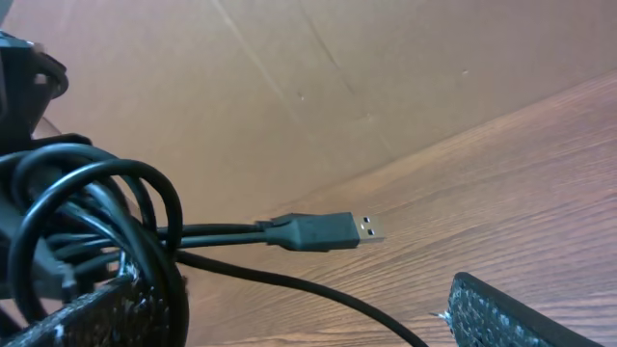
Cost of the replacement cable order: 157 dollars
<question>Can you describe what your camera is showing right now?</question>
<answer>A black cable with a USB plug sticks out from a coiled bundle on the left, in front of a brown wood-grained surface and a plain tan one.</answer>
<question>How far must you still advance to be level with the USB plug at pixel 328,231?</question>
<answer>1.1 inches</answer>
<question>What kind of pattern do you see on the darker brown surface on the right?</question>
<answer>It has a streaky wood-grain pattern.</answer>
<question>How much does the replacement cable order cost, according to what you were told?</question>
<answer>157 dollars.</answer>
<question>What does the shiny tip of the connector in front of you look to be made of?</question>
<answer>Metal.</answer>
